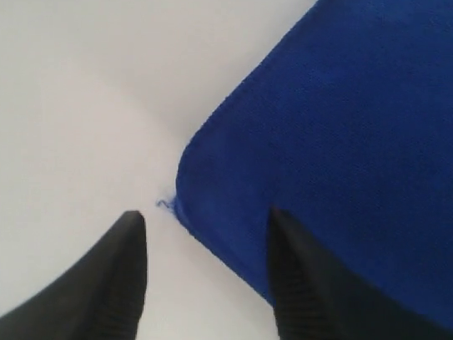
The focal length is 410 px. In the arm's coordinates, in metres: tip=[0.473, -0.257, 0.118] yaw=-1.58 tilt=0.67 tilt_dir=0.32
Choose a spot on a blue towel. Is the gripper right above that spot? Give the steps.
Blue towel: pixel (343, 134)
Going straight down, the gripper lands at: (244, 241)
Error right in the picture ≈ 0.049 m
Error up in the picture ≈ 0.048 m
Picture right, in the arm's axes = (cos(yaw), sin(yaw)) = (cos(-1.58), sin(-1.58)) = (-0.009, -1.000)
Picture up, in the arm's axes = (-sin(yaw), cos(yaw)) = (1.000, -0.009)
Move = error right × picture right + error up × picture up = 0.049 × (-0.009, -1.000) + 0.048 × (1.000, -0.009) = (0.048, -0.049) m
Goal = tip + move = (0.473, -0.257) + (0.048, -0.049) = (0.521, -0.306) m
Length of the move = √(0.048² + (-0.049)²) = 0.069 m
Lined up (within 0.02 m)? 0.069 ≥ 0.02, so no
